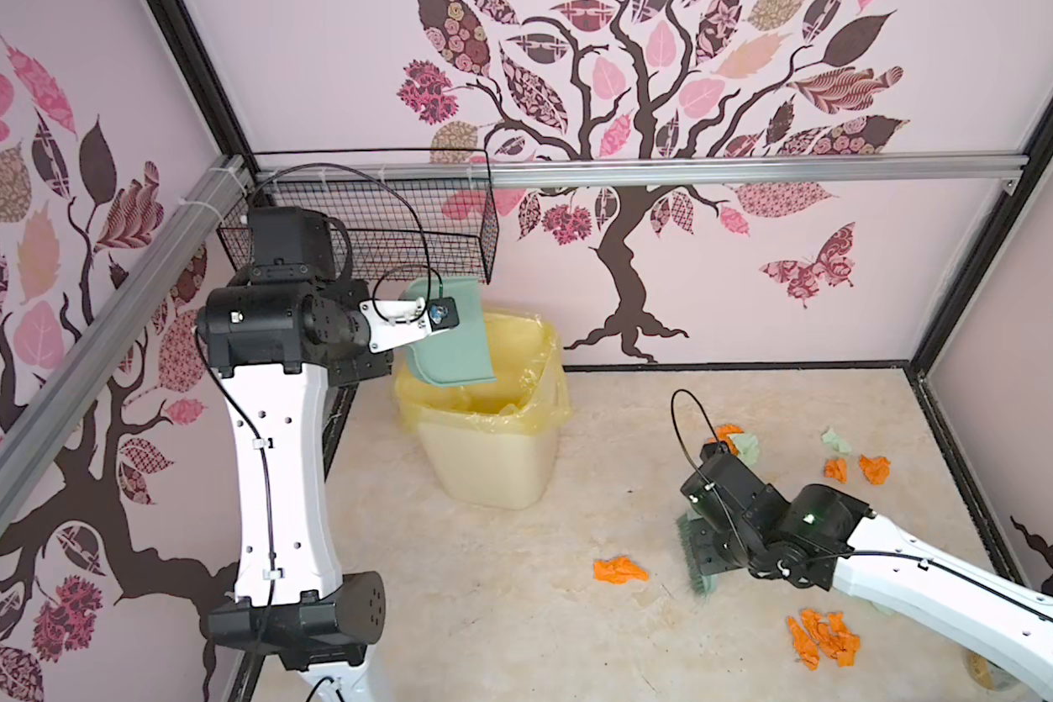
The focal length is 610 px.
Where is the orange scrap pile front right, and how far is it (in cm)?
(813, 636), 87.7 cm
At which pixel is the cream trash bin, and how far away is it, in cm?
(480, 464), 94.5 cm
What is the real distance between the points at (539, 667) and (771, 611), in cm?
35.6
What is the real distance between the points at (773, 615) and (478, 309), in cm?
62.1
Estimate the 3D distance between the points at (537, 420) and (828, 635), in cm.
51.7
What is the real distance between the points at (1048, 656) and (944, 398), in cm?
90.6
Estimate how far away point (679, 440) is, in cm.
58.4
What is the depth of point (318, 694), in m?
0.559
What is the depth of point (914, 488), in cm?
107.1
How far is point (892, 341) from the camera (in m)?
1.263
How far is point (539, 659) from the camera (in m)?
0.875
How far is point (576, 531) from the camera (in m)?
0.995
